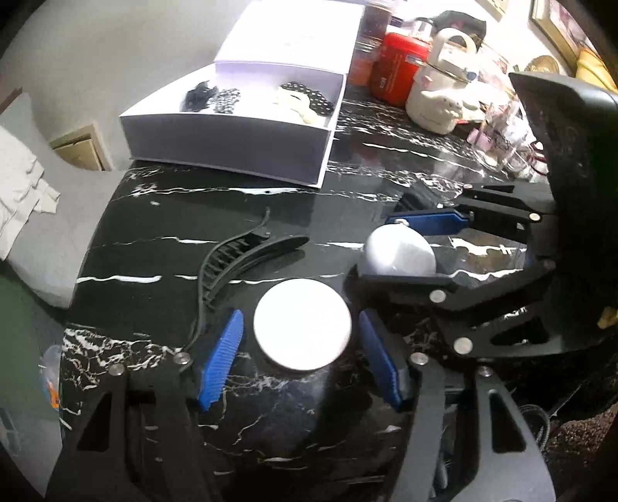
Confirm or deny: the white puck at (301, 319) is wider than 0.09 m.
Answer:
no
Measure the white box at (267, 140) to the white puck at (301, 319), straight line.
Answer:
0.143 m
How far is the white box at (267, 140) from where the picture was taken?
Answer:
0.178 m
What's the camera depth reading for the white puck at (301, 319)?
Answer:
0.106 m
